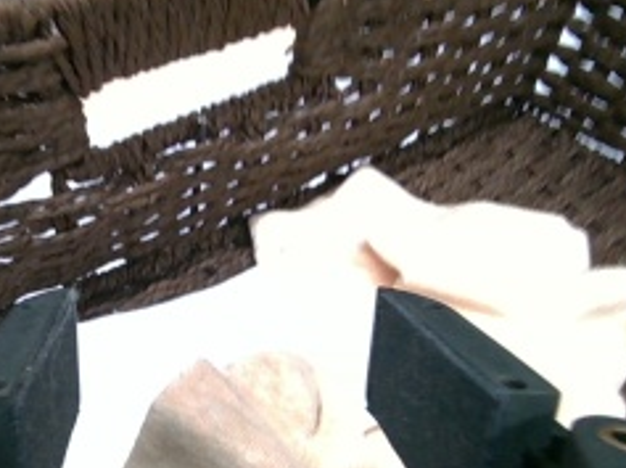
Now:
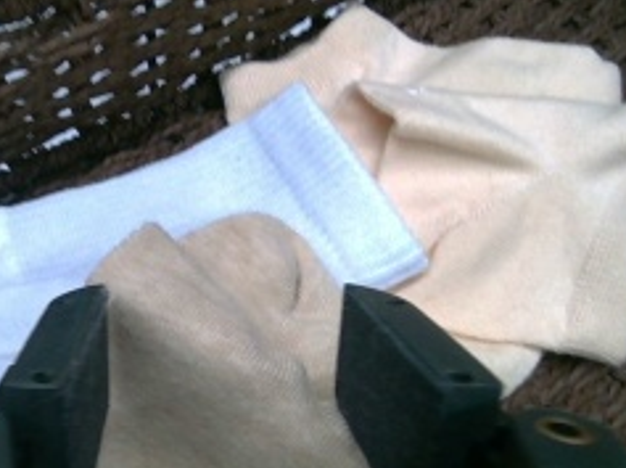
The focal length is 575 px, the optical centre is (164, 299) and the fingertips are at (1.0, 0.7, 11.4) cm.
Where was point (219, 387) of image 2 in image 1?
out of view
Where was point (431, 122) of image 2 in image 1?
[428, 273]
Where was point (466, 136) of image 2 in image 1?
[458, 288]
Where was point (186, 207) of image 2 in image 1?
[221, 335]
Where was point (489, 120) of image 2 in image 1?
[477, 275]
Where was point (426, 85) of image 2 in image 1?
[424, 240]
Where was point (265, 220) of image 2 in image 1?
[292, 357]
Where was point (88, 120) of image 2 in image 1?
[137, 252]
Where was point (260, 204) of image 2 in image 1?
[288, 343]
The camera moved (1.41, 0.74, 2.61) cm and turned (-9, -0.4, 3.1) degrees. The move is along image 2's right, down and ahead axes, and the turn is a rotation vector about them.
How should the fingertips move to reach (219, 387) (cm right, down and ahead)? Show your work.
Match in image 1: out of view, so can't triangulate
Estimated depth ≈ 9.2 cm
Right of the camera = (x - centre x) × depth / focal length = (219 - 164) × 9.2 / 575 = 0.9 cm
Down from the camera = (y - centre y) × depth / focal length = (387 - 299) × 9.2 / 575 = 1.4 cm
Offset = (right, down, depth) - fingertips = (0.9, 1.4, 9.2) - (1.0, 0.7, 11.4) = (-0.1, 0.7, -2.2) cm
If I closed now, would that point be between the fingertips? yes
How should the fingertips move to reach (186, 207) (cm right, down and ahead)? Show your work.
Match in image 1: (221, 335)
Lens distortion: small
Without the rotation = (221, 335) rotated by (9, 0.4, -3.1) degrees = (225, 241)
Disparity in x = 225 - 186 = 39 px
Pixels from centre = 225 - 164 = 61 px
Depth = (focal length × move right - pixels from centre × move ahead) / disparity = (575 × 1.41 - 61 × 2.61) / 39 = (810.75 - 159.21) / 39 = 651.54 / 39 = 16.7 cm
Right of the camera = (x - centre x) × depth / focal length = (186 - 164) × 16.7 / 575 = 0.6 cm
Down from the camera = (y - centre y) × depth / focal length = (207 - 299) × 16.7 / 575 = -2.7 cm
Offset = (right, down, depth) - fingertips = (0.6, -2.7, 16.7) - (1.0, 0.7, 11.4) = (-0.4, -3.4, 5.3) cm
If I closed now, would that point be between the fingertips? no
